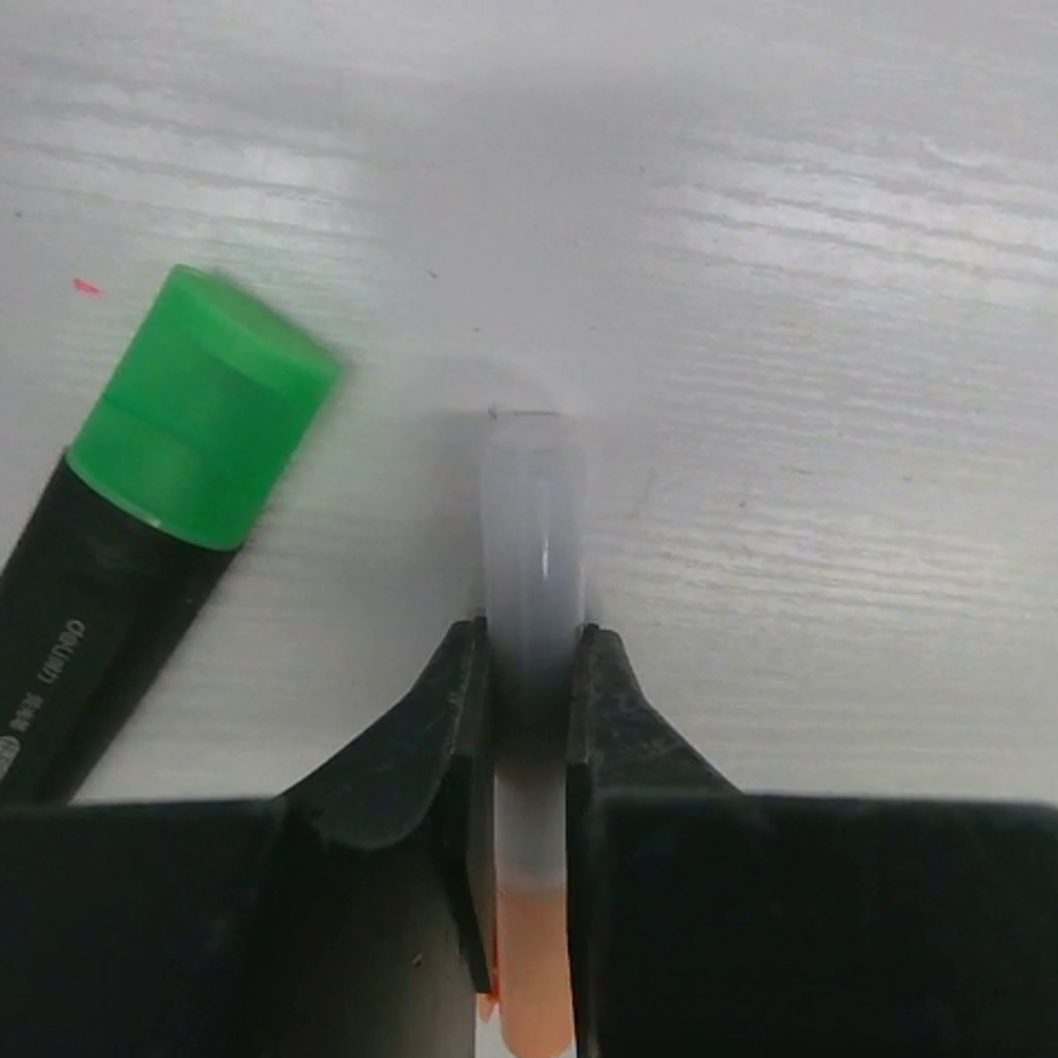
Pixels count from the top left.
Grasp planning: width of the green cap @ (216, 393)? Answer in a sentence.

A gripper closing on the green cap @ (216, 393) needs an opening of about 2.6 cm.

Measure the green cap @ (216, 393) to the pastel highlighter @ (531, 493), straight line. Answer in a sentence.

The actual distance between the green cap @ (216, 393) and the pastel highlighter @ (531, 493) is close to 4.9 cm.

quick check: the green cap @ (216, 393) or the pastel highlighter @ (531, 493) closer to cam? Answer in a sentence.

Of the green cap @ (216, 393) and the pastel highlighter @ (531, 493), nearest the camera position is the green cap.

